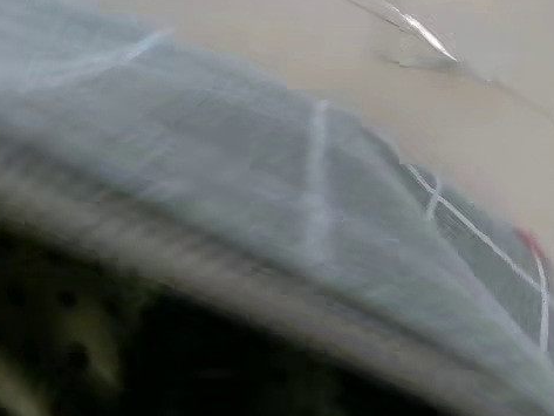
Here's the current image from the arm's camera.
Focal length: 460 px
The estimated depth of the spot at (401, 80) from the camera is 190 millimetres.
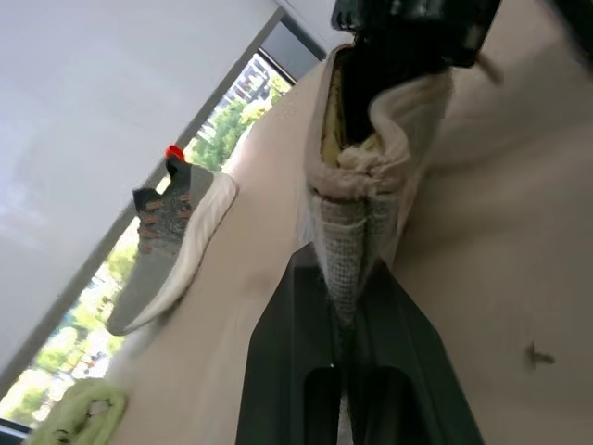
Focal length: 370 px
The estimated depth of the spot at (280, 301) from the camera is 69 millimetres.
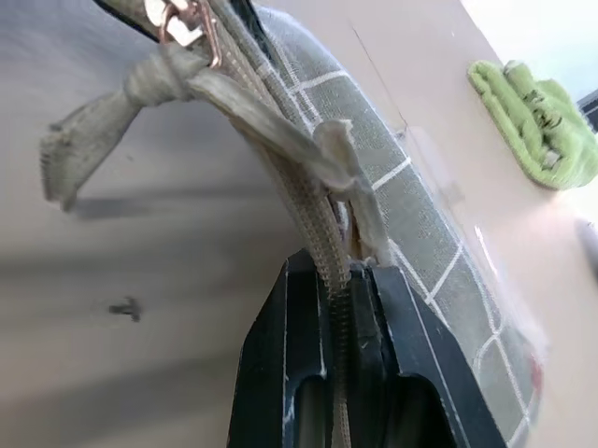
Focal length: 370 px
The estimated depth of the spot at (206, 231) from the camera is 128 millimetres.
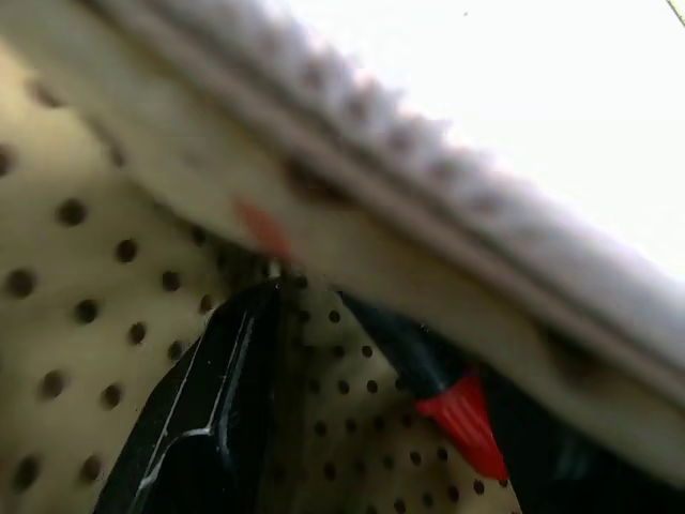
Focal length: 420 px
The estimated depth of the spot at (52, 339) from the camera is 67 millimetres.
